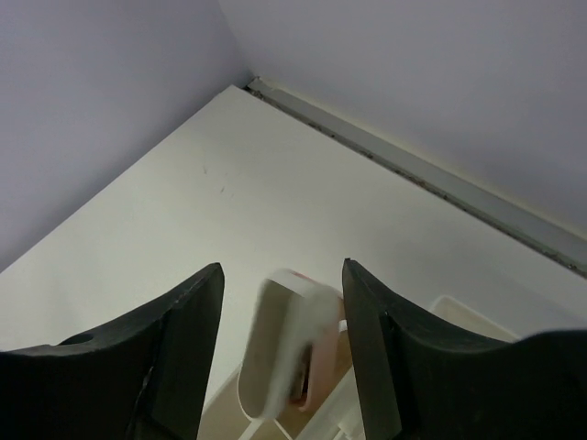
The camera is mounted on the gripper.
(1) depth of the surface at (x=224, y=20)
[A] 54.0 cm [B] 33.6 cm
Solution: [A]
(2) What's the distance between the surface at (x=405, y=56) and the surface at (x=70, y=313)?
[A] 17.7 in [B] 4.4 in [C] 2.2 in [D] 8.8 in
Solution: [A]
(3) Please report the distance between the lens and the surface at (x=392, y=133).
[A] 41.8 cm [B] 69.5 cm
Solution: [A]
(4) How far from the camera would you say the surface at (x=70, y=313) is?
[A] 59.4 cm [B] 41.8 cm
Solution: [B]
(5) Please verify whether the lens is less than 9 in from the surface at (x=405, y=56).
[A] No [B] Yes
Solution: [A]
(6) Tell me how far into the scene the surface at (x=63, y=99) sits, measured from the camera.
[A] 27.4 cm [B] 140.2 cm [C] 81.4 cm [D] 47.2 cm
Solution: [D]
